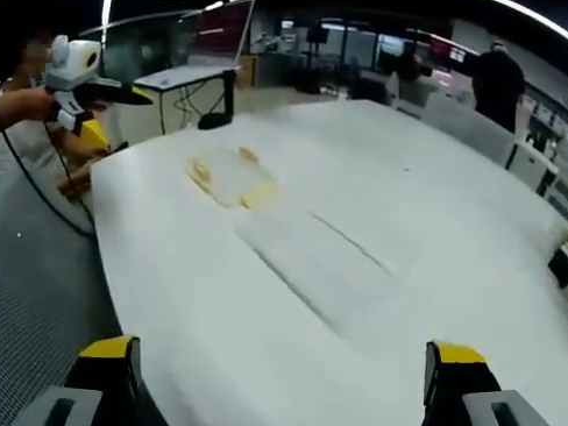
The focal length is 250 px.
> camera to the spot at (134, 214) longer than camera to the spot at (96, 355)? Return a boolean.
true
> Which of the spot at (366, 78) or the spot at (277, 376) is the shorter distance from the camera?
spot at (277, 376)
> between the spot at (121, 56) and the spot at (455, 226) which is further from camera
spot at (121, 56)
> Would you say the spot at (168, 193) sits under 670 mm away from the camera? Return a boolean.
true
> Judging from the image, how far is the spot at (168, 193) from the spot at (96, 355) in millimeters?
346
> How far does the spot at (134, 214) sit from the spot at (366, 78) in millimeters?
4550
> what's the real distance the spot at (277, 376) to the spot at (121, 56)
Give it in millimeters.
4883
